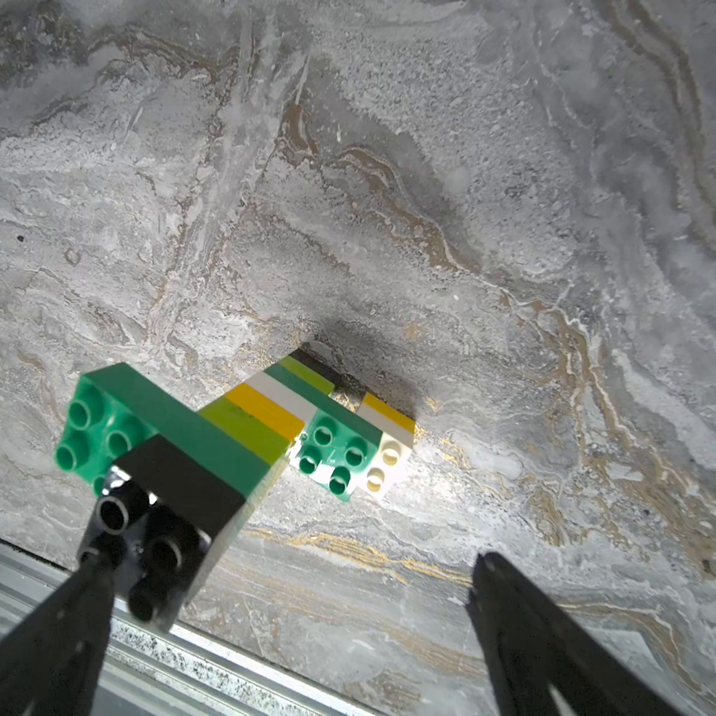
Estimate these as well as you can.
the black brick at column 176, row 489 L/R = left
